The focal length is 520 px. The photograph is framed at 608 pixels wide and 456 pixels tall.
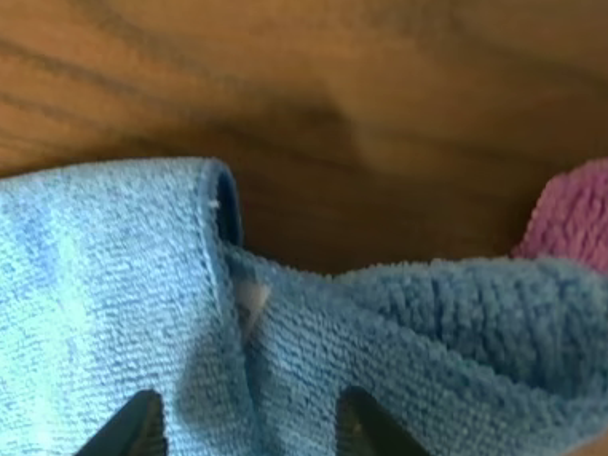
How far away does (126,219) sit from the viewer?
0.382 feet

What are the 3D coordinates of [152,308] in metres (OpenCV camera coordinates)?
(-0.034, 0.018, 0.112)

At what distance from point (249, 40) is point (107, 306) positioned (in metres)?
0.09

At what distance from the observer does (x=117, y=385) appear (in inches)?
4.61

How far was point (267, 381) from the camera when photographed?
10.5cm

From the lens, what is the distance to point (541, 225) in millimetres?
127

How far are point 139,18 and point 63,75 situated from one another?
3.1 centimetres

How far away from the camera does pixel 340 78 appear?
0.15 meters

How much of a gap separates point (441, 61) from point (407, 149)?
2.5 cm

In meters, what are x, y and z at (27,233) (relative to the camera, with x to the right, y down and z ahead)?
(-0.073, 0.001, 0.130)

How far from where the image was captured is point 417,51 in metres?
0.15

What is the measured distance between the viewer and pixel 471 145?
0.15 meters

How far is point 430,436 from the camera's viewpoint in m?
0.10

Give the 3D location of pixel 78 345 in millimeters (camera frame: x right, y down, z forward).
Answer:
(-56, 29, 123)

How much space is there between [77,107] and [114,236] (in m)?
0.07

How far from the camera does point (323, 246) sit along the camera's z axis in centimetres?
15.1

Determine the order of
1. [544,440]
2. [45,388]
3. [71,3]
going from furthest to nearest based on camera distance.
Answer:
[71,3], [45,388], [544,440]

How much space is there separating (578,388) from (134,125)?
133 millimetres

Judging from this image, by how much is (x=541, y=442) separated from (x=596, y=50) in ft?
0.33

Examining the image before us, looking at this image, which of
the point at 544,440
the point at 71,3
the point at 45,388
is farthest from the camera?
the point at 71,3

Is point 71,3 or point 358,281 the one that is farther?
point 71,3

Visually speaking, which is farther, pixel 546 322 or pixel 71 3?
pixel 71 3

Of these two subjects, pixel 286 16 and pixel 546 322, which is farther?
pixel 286 16
